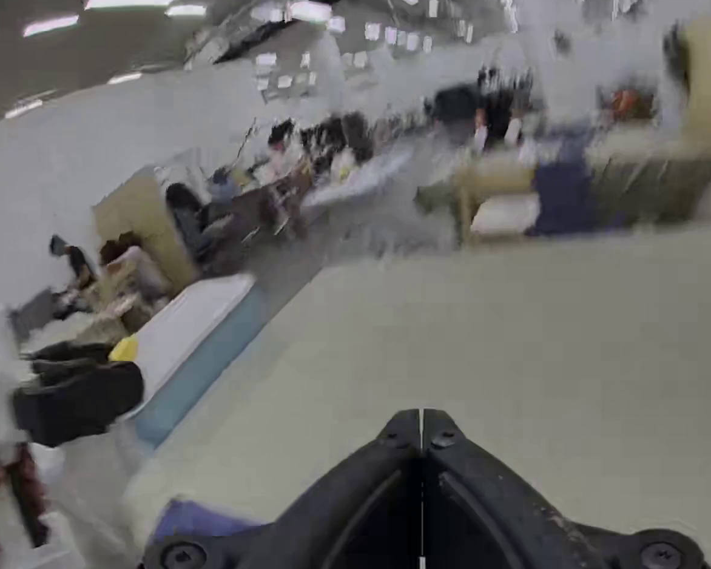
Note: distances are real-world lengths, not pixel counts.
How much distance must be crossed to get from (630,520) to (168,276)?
399.3 cm

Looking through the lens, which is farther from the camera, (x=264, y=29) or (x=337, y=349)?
(x=264, y=29)

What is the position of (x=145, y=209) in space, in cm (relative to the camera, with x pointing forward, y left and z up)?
(316.1, 221.3, 72.2)

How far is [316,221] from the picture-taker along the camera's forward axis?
4.532 meters

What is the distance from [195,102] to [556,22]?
21.351ft

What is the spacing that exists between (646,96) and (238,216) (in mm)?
7240

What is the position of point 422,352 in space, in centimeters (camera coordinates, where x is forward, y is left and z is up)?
(79.0, -15.4, -16.1)

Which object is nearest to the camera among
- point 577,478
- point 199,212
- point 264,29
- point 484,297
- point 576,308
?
point 577,478

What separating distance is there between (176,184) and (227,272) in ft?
3.956

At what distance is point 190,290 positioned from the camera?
128.3 cm

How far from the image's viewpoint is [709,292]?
20.17 inches

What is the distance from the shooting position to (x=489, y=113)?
2771mm

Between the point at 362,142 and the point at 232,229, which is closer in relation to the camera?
the point at 232,229

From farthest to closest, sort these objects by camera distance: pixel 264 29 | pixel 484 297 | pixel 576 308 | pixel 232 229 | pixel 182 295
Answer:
pixel 264 29 → pixel 232 229 → pixel 182 295 → pixel 484 297 → pixel 576 308

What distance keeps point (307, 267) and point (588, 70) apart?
588.8 centimetres

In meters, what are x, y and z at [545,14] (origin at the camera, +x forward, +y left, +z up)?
(4.123, -3.084, 4.803)

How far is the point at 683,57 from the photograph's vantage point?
1.436 meters

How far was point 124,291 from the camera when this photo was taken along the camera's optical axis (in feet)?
8.604

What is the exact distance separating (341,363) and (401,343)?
0.162 meters

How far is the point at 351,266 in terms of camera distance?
1.374m

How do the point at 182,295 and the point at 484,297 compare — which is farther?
the point at 182,295

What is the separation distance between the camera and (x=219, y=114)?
18.268ft

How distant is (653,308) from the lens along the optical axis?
578 mm
